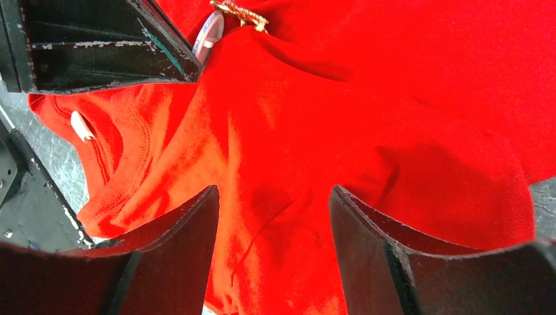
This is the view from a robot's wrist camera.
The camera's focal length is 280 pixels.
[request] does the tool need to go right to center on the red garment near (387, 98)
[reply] yes
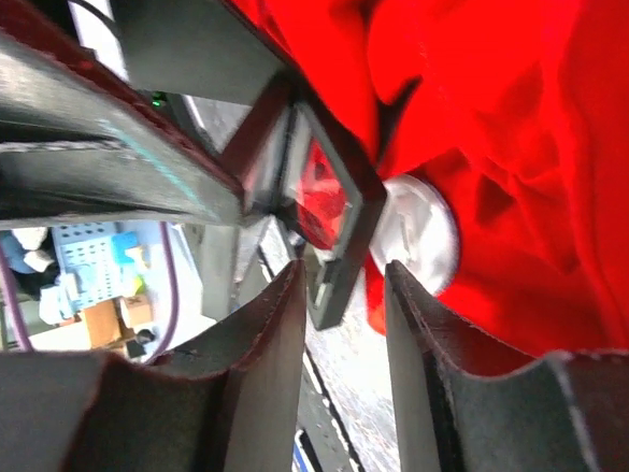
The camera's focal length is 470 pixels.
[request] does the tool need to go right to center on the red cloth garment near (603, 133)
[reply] yes
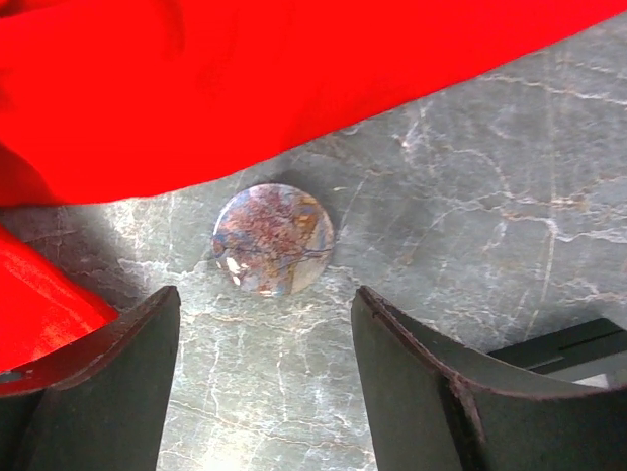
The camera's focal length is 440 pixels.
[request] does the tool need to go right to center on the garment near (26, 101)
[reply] no
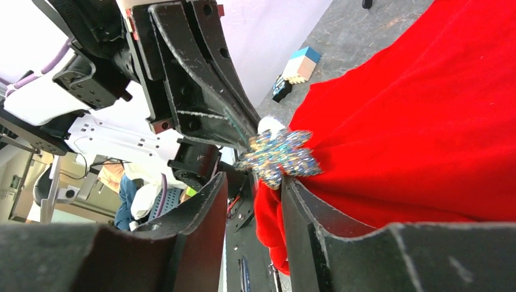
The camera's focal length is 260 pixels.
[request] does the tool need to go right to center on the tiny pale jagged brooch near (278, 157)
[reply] yes
